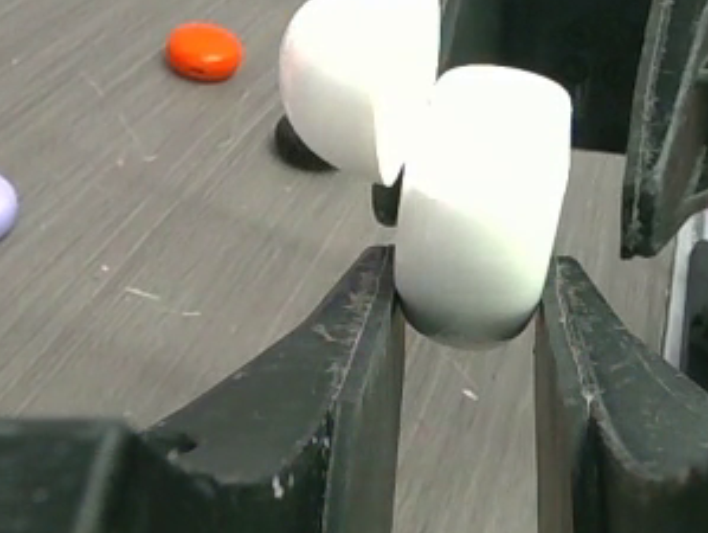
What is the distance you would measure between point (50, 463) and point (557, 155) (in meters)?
0.086

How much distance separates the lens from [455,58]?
16.0cm

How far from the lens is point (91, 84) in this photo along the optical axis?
0.599 meters

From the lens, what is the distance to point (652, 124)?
137 mm

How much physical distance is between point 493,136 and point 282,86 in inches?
1.32

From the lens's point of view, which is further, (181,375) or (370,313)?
(181,375)

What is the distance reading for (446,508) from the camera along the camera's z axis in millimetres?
424

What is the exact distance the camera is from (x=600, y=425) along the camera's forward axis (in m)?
0.079

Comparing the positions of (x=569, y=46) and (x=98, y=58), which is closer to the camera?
(x=569, y=46)

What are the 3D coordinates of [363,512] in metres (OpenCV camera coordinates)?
(0.001, 0.026, 0.102)

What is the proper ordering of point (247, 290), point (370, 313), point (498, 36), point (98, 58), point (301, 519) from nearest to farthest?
point (301, 519), point (370, 313), point (498, 36), point (247, 290), point (98, 58)

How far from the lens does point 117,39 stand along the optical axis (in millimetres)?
644

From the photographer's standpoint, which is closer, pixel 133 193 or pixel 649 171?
pixel 649 171

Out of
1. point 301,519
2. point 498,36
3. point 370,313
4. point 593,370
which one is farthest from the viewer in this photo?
point 498,36

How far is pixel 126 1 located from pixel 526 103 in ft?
2.052

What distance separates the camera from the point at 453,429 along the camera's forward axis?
1.502 ft

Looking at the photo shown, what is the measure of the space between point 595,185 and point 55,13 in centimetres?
39.3

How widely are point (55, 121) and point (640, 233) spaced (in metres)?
0.488

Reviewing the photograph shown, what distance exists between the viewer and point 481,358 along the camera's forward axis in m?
0.497

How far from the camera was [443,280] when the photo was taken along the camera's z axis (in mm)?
114

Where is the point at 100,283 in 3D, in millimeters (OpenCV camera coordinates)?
(-123, 7, 479)

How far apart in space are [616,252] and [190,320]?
27.9cm

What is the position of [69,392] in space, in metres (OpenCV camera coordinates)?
(-0.122, 0.053, 0.429)
